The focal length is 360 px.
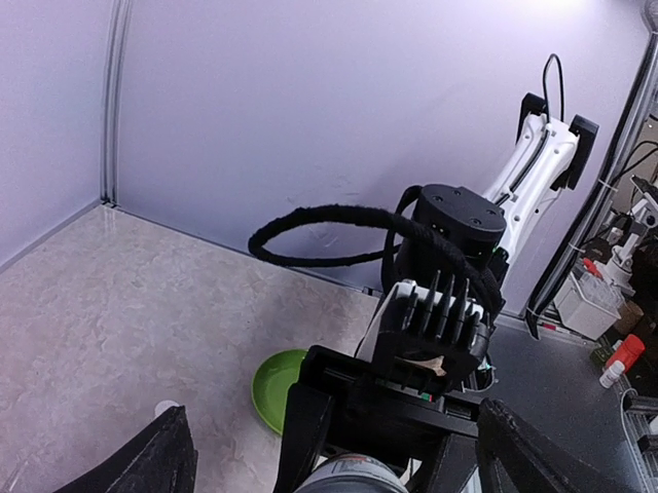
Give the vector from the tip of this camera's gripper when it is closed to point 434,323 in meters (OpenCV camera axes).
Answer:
(0.030, -0.028, 0.010)

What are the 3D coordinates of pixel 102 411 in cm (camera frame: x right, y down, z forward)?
(-26.9, 19.4, 34.1)

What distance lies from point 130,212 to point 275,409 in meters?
0.634

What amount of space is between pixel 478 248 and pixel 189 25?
66.6 cm

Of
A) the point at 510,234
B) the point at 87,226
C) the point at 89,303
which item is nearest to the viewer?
the point at 510,234

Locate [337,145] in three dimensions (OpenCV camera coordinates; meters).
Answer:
(0.014, -0.184, 0.643)

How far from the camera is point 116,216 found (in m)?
0.678

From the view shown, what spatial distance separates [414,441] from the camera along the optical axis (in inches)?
6.09

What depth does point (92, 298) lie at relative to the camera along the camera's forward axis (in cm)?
47.9

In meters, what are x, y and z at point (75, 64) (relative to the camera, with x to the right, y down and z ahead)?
(-0.483, -0.347, 0.510)

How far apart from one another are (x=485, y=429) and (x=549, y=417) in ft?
1.902

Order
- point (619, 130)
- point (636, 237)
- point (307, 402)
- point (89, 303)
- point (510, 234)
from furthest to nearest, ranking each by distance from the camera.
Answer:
point (636, 237)
point (619, 130)
point (89, 303)
point (510, 234)
point (307, 402)

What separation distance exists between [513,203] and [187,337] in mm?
446

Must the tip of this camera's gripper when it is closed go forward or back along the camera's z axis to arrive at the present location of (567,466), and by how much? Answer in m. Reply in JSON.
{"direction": "back", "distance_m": 0.040}

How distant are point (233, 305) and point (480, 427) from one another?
514 millimetres

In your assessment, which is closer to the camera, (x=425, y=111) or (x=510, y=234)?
(x=510, y=234)

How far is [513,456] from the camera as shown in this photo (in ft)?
0.228

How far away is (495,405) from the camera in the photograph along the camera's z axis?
0.085 meters

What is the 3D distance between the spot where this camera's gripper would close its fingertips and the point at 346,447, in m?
0.098

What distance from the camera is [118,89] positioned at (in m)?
0.645

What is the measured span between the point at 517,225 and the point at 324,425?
0.796ft

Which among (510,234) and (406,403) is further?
(510,234)

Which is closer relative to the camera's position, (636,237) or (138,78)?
(138,78)

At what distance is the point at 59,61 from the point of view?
0.465 meters

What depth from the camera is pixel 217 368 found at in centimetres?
45.3

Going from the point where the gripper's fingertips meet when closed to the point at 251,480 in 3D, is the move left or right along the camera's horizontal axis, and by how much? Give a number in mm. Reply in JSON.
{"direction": "left", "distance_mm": 87}

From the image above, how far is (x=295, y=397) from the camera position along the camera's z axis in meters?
0.156
